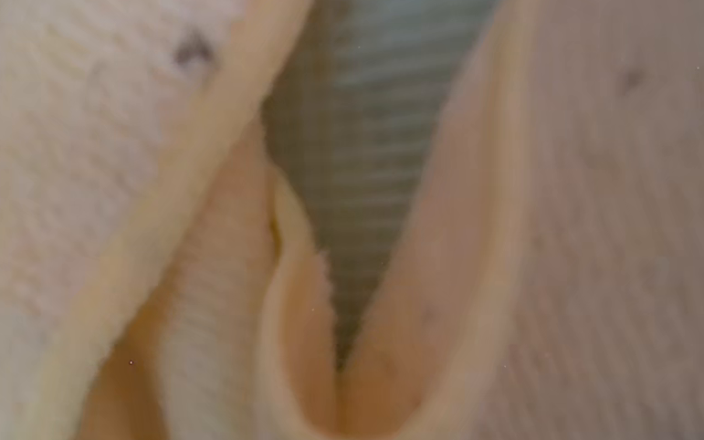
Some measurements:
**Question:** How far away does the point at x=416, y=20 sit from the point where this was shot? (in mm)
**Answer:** 68 millimeters

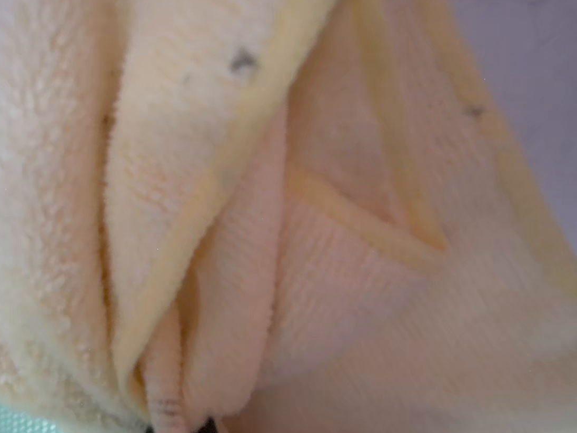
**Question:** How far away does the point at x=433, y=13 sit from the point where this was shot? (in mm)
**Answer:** 81 millimeters

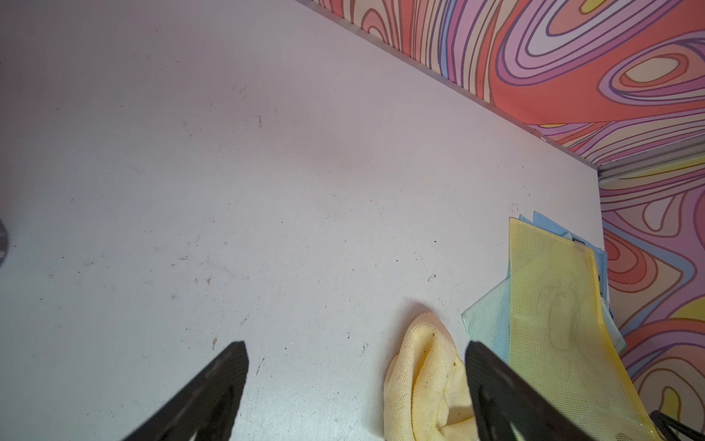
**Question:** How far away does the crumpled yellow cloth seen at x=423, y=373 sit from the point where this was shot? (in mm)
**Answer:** 313 millimeters

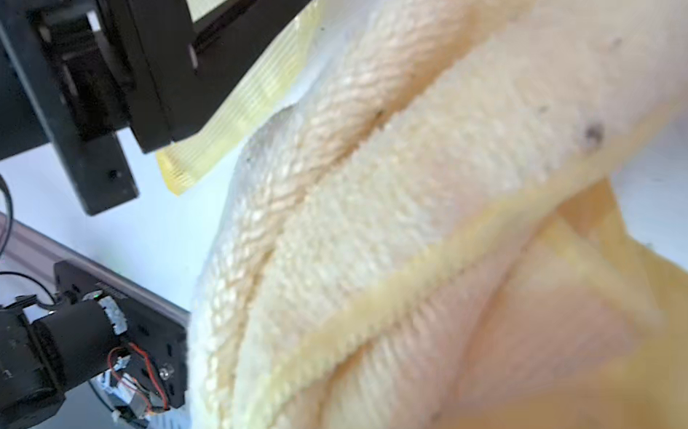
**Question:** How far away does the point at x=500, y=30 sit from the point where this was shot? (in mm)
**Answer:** 67 millimeters

